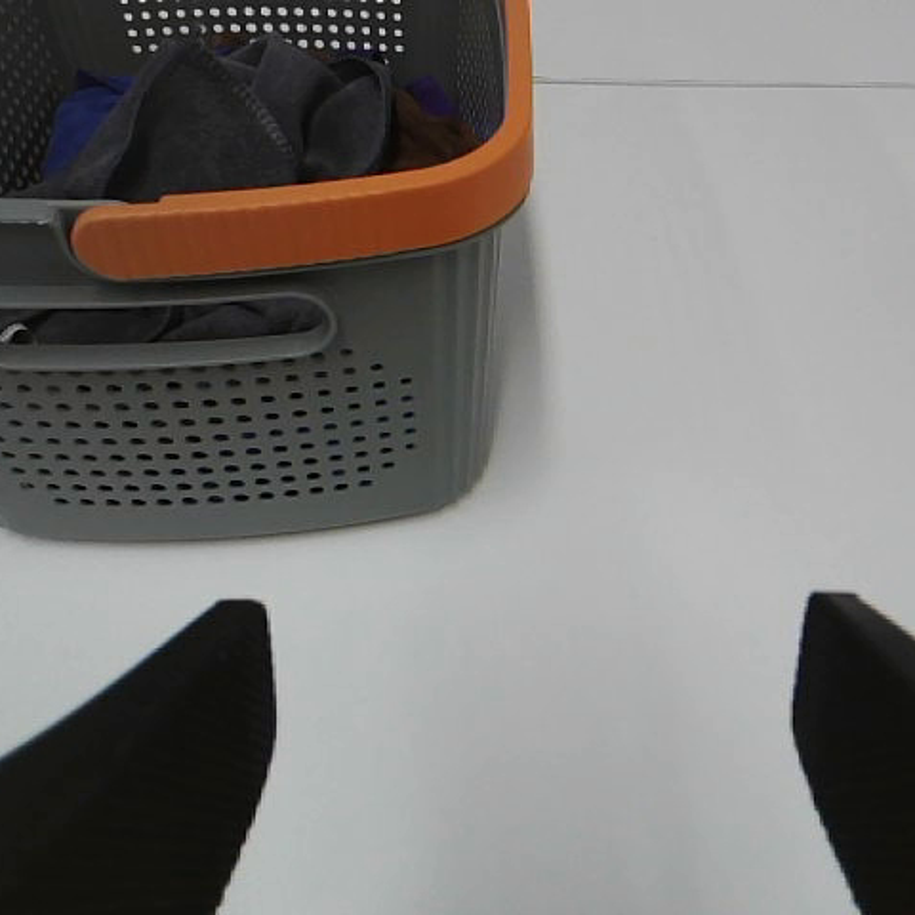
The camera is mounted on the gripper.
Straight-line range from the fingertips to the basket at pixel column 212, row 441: 27.4 centimetres.
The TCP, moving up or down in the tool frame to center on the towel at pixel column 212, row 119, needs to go 4.6 centimetres up.
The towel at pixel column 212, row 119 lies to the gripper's left.
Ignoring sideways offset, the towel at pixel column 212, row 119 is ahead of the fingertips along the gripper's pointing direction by 34.4 centimetres.
